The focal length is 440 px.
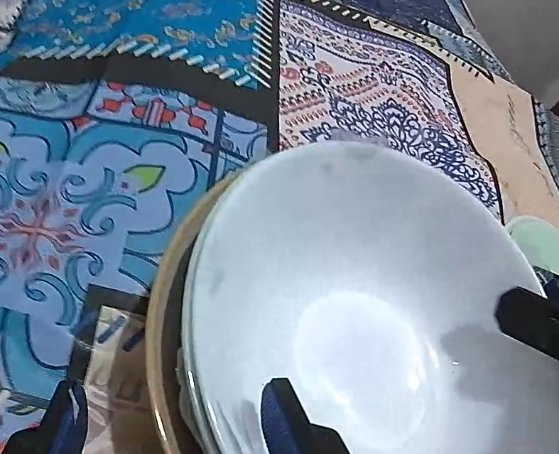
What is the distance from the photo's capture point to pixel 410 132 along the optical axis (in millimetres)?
298

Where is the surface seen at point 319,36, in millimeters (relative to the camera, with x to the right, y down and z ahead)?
(38, -152, 327)

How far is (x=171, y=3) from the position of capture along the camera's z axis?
0.27 meters

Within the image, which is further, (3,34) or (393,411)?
(3,34)

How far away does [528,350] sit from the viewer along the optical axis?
154 millimetres

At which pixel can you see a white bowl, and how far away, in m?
[375, 334], 0.165 m

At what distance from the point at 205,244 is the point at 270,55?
8.30 inches

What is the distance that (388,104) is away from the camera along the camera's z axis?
31.0cm

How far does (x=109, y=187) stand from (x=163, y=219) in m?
0.03

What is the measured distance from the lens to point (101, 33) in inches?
9.28

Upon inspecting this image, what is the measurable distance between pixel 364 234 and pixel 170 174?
87 millimetres

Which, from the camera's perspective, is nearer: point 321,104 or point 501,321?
point 501,321

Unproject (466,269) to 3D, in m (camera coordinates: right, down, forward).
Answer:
(0.078, 0.015, 0.168)

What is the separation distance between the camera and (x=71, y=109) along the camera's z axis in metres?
0.19

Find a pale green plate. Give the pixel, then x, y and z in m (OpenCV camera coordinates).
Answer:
(538, 241), at (0.181, 0.004, 0.263)

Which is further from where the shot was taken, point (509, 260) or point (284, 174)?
point (509, 260)

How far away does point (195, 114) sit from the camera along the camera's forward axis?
0.707ft

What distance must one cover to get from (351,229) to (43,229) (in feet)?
0.39

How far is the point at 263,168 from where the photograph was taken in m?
0.13
